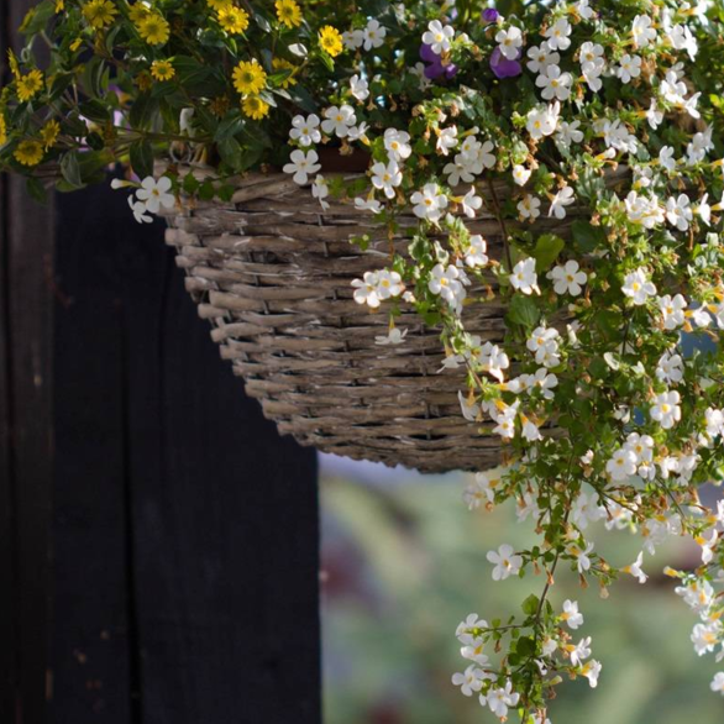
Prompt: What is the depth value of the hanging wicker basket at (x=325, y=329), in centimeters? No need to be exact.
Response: approximately 108 centimeters

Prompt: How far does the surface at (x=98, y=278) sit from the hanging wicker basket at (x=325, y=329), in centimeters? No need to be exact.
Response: approximately 29 centimeters

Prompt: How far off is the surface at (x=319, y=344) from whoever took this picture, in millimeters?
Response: approximately 1084 millimeters

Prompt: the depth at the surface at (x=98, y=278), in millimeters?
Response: approximately 1306 millimeters

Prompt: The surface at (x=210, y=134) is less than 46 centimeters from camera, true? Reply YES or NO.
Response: NO

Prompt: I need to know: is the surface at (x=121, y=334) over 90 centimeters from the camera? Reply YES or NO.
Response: YES

